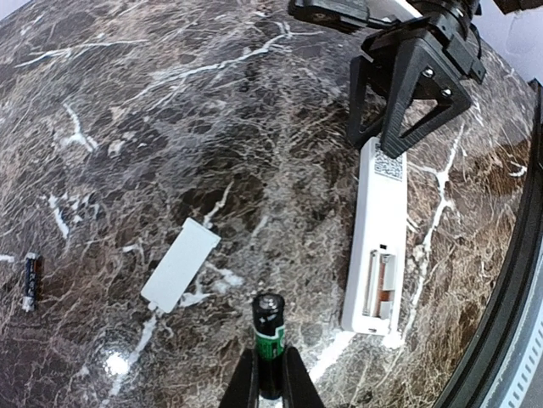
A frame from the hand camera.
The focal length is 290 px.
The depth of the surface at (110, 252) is 18.1 cm.
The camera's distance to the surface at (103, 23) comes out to 25.7 cm.
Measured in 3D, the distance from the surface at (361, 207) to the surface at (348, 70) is 15.9 cm.
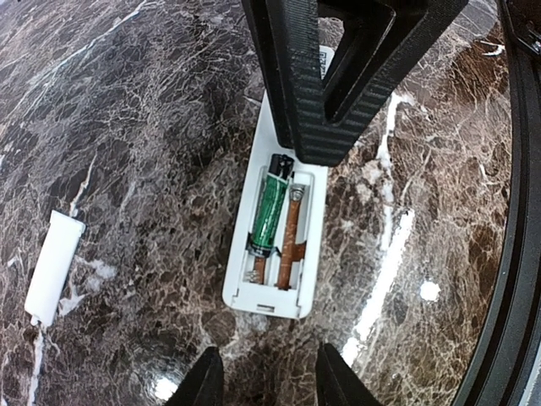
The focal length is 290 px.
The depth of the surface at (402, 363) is 11.5 cm.
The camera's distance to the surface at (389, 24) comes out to 7.8 cm.
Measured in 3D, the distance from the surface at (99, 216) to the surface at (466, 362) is 21.3 cm.
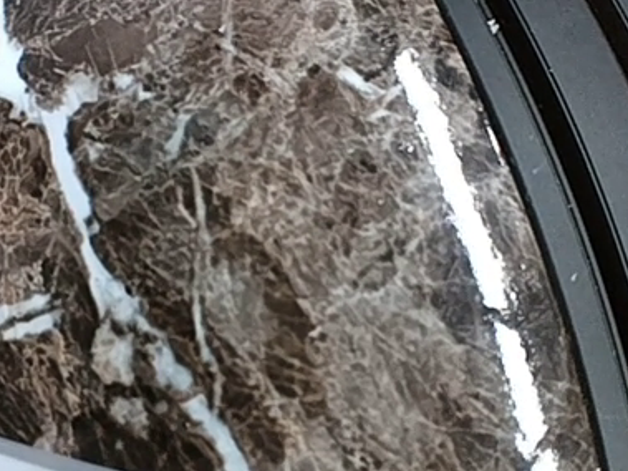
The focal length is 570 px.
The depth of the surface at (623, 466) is 10.9 cm.
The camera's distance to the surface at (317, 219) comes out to 12.3 cm.
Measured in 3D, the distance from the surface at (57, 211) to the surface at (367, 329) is 7.8 cm.
